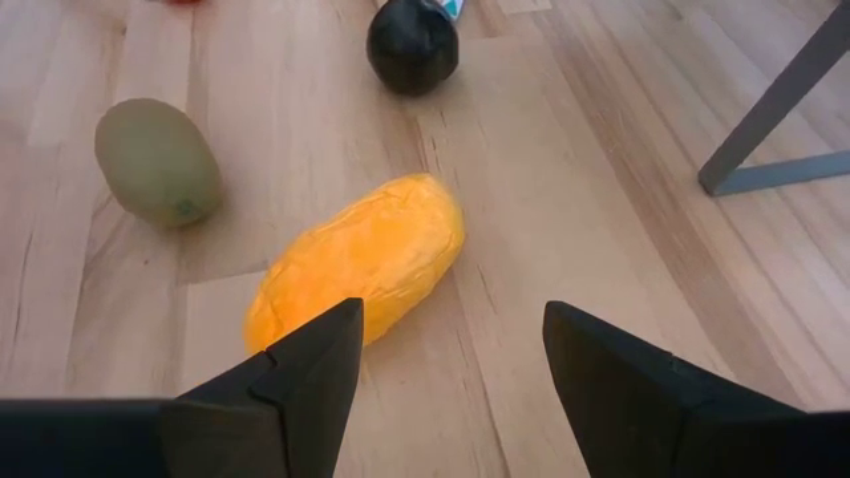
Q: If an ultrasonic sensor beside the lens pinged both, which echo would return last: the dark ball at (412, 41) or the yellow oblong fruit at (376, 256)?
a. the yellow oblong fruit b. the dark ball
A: b
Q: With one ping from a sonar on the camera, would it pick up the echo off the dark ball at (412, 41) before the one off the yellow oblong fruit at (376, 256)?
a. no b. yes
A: a
